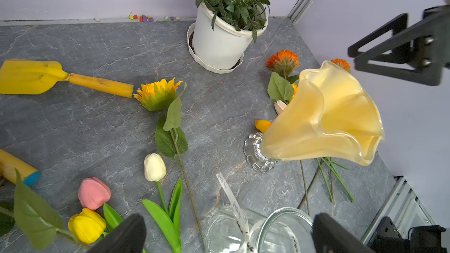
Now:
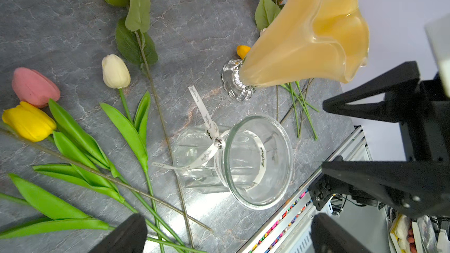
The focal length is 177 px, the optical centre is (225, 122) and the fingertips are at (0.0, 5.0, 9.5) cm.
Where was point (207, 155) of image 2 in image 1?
out of view
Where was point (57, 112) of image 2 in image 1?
[108, 213]
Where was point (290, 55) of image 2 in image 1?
[306, 141]
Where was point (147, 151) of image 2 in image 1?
[180, 239]
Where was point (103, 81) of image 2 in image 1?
[145, 177]
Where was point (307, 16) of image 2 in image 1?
[313, 114]
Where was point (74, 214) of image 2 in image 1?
out of view
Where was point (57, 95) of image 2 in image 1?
[109, 196]
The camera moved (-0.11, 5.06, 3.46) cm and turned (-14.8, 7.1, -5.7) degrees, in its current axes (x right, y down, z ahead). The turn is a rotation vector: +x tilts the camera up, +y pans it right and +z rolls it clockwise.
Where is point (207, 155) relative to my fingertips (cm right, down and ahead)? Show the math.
Same point in image 1: out of view, so can't triangulate
Estimated depth: about 19.5 cm
Right of the camera: about -1.9 cm
Down from the camera: about 3.4 cm
Offset = (right, down, depth) - fingertips = (-1.9, 3.4, 19.5) - (0.0, 5.0, 9.5) = (-1.9, -1.6, 10.0) cm
Is that point where the fingertips would close? no
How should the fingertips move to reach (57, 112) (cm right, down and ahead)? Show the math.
Same point in image 1: (108, 213)
Lens distortion: small, but non-square pixels can throw off triangulation
Estimated depth: about 21.5 cm
Right of the camera = (x - centre x) * depth / focal length = (57 - 225) * 21.5 / 177 = -20.4 cm
Down from the camera = (y - centre y) * depth / focal length = (112 - 122) * 21.5 / 177 = -1.2 cm
Offset = (right, down, depth) - fingertips = (-20.4, -1.2, 21.5) - (0.0, 5.0, 9.5) = (-20.4, -6.2, 12.0) cm
Is that point where the fingertips would close? no
